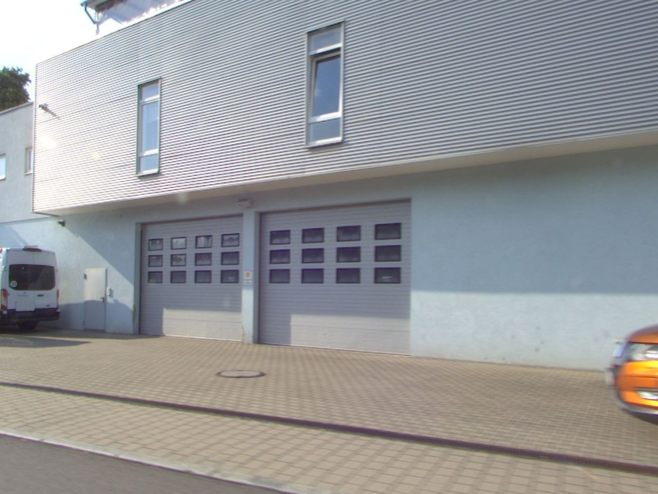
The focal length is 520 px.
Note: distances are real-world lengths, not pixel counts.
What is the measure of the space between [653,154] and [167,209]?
40.7 feet

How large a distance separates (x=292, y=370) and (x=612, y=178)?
6.82 m

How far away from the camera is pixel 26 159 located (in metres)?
19.9

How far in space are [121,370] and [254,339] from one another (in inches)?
215

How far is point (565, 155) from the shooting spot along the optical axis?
10448 mm

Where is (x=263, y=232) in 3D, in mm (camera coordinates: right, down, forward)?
(-1827, -391, 14235)

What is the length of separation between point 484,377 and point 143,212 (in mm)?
11883

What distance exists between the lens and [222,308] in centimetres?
1472

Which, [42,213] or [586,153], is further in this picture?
[42,213]

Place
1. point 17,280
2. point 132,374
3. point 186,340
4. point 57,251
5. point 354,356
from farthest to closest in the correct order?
point 57,251 > point 17,280 > point 186,340 > point 354,356 > point 132,374

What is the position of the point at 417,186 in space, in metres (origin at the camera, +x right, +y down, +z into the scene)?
(1.96, -1.29, 11.84)

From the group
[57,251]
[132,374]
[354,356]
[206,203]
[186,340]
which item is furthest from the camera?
[57,251]

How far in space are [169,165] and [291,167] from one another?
13.7 ft

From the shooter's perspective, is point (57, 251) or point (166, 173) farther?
point (57, 251)

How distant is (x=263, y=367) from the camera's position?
30.1 feet

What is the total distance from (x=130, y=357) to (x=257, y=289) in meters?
4.34

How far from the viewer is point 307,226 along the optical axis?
13527 mm

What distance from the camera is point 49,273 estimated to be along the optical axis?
56.0 ft

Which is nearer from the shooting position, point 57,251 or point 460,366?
point 460,366

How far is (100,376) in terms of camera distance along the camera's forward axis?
8067 mm

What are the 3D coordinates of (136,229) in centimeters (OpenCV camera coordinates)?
(-627, -53, 1650)

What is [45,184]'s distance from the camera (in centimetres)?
1743

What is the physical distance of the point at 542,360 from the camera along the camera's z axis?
10297mm
